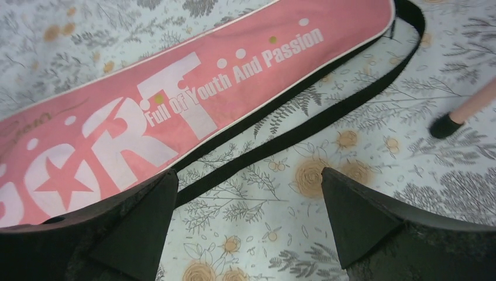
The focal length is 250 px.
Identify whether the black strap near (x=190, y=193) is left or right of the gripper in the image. left
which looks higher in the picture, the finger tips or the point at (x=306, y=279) the finger tips
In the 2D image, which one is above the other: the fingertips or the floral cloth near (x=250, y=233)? the fingertips
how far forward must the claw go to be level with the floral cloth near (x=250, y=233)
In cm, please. 2.0
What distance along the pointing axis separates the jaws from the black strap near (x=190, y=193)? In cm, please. 6.9
